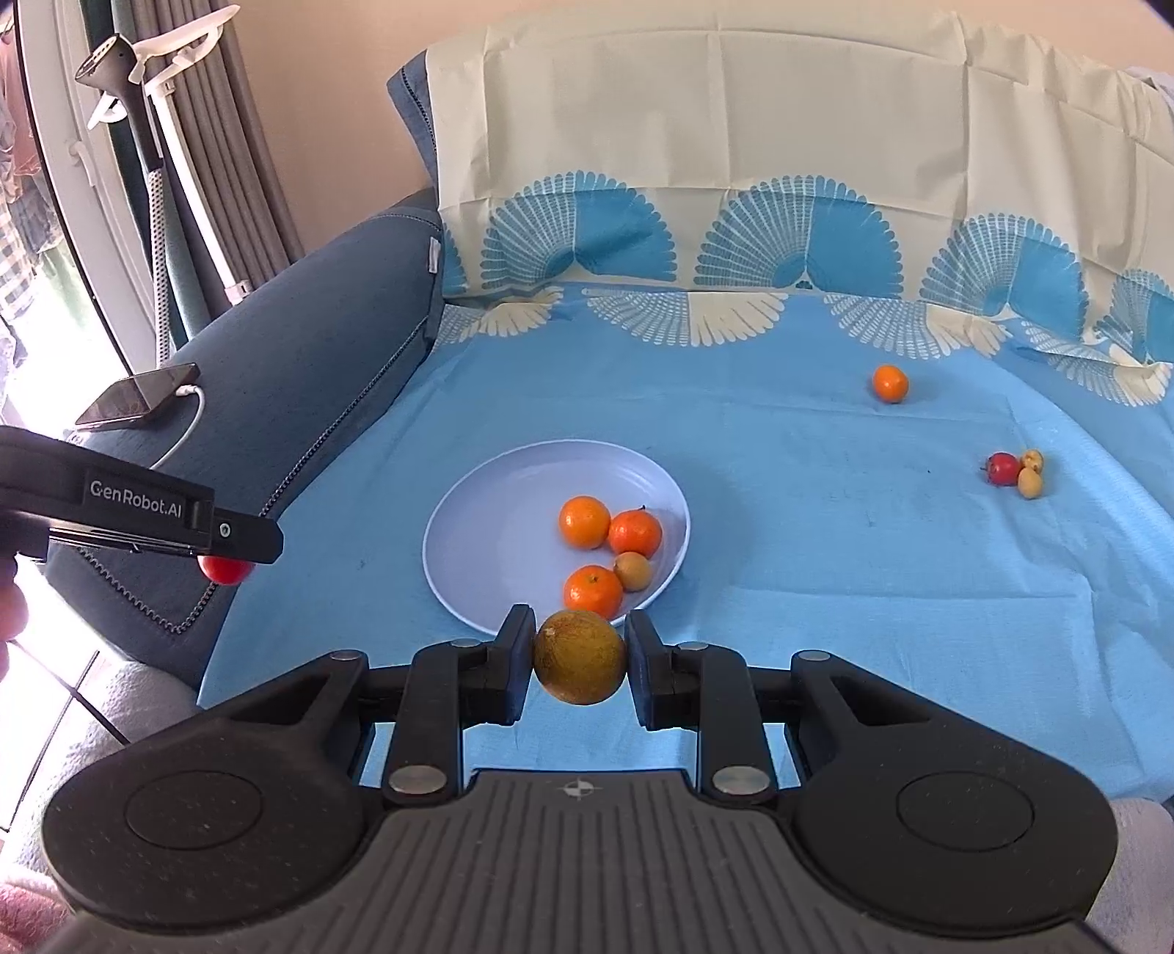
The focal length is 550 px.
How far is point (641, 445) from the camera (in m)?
0.483
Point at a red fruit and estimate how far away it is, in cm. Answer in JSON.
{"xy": [1004, 468], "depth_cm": 37.4}
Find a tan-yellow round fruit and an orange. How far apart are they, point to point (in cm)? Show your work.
Tan-yellow round fruit: at (580, 657), depth ≈ 12.0 cm
Orange: at (585, 521), depth ≈ 38.7 cm
Difference across the image ≈ 1.7 cm
Depth difference = 38.7 - 12.0 = 26.7 cm
Straight-line distance = √(difference across the image² + depth difference²) = √(1.7² + 26.7²) = 26.8 cm
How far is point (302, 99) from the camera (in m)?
0.740
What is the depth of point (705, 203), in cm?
58.9
